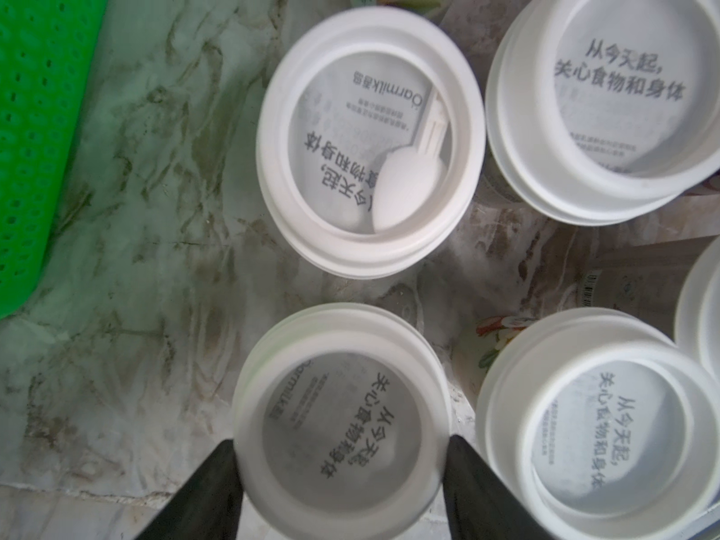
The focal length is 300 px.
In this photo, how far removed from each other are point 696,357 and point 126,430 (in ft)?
0.847

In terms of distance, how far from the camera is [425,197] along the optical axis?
0.304 feet

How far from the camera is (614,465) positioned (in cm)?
10.5

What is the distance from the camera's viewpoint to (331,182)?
94 millimetres

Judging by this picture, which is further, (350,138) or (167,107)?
(167,107)

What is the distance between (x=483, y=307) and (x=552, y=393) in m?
0.081

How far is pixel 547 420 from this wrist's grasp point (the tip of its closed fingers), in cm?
6.6

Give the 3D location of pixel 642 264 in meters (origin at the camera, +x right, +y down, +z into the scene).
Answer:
(0.130, -0.002, 0.149)

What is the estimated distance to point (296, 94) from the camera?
0.284ft

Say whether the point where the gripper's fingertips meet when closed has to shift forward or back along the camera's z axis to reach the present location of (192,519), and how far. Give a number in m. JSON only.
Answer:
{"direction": "back", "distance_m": 0.032}

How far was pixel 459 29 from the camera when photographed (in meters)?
0.163

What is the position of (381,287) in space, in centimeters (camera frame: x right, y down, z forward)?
(1.1, 1.0, 16.7)

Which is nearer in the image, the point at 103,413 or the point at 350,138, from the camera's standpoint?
the point at 350,138

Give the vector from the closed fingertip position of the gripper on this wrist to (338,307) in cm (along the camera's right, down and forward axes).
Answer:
(-0.1, -4.3, 0.0)

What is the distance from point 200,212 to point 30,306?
10.9 centimetres

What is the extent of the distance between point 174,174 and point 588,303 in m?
0.232

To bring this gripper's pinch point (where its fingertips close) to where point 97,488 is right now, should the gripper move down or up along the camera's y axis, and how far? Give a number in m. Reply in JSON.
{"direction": "down", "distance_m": 0.068}

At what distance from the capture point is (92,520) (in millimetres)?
166

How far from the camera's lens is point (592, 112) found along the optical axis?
3.84 inches

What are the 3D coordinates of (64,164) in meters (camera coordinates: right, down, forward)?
(-0.150, -0.050, 0.146)

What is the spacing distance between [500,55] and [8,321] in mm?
264

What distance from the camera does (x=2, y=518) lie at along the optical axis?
16.3 cm

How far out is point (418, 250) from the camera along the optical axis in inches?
3.68

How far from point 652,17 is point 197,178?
18.4 cm

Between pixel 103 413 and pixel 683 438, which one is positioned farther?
pixel 103 413
